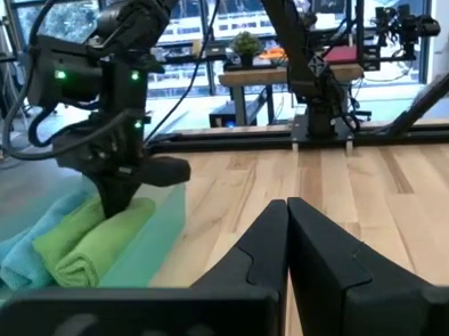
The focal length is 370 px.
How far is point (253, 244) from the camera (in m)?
0.074
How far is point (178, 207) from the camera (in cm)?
47.3
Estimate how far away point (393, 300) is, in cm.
4.3
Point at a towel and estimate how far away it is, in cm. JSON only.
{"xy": [80, 250], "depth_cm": 38.0}
